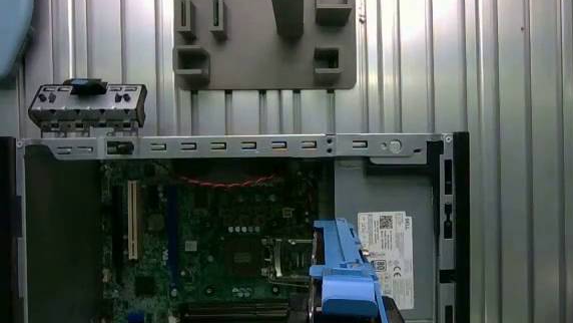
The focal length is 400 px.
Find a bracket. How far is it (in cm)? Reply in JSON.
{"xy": [88, 104], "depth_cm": 32.6}
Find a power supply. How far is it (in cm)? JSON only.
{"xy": [392, 255], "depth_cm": 31.0}
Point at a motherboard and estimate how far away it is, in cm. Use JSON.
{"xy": [200, 245], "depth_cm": 44.4}
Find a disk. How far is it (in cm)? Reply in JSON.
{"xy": [347, 296], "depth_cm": 12.5}
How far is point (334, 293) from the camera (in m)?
0.126
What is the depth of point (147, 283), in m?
0.441
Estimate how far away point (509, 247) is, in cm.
47.7
